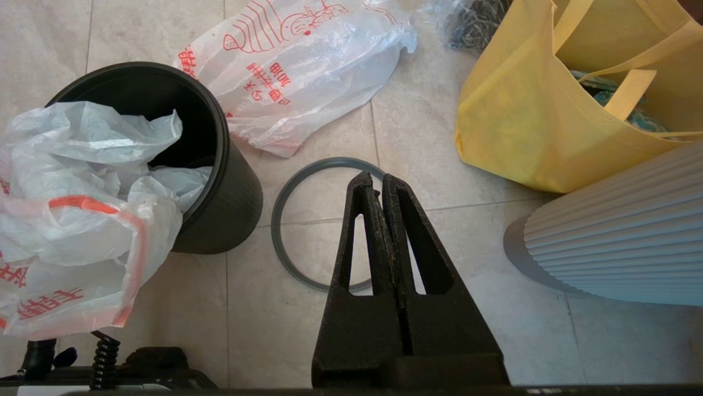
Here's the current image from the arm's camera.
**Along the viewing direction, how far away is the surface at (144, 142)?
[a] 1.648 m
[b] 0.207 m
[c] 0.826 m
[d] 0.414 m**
[d]

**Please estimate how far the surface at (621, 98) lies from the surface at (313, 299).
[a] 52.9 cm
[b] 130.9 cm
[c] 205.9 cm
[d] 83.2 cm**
[a]

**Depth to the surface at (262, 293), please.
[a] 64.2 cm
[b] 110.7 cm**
[a]

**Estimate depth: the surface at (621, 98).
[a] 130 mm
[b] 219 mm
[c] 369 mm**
[c]

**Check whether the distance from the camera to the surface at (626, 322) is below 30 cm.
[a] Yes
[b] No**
[b]

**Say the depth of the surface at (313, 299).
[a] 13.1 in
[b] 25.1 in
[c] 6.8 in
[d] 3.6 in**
[b]

